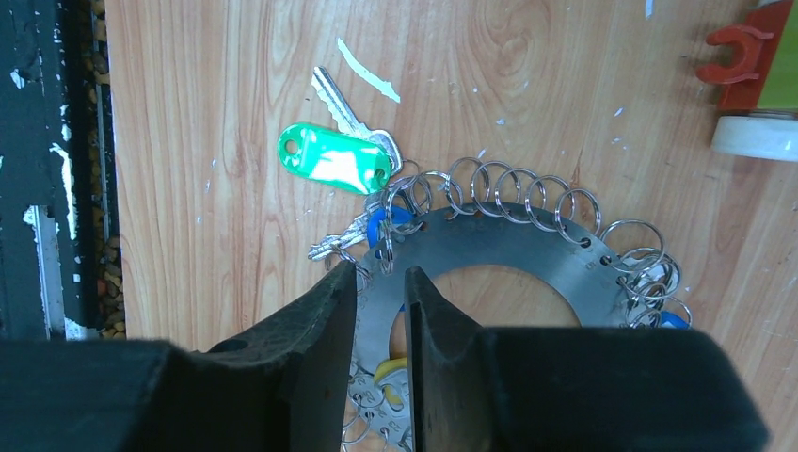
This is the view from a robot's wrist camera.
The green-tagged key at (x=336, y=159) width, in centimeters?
About 2.1 cm
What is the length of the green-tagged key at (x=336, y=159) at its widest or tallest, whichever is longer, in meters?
About 0.048 m
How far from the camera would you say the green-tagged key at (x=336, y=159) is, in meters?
About 0.168 m
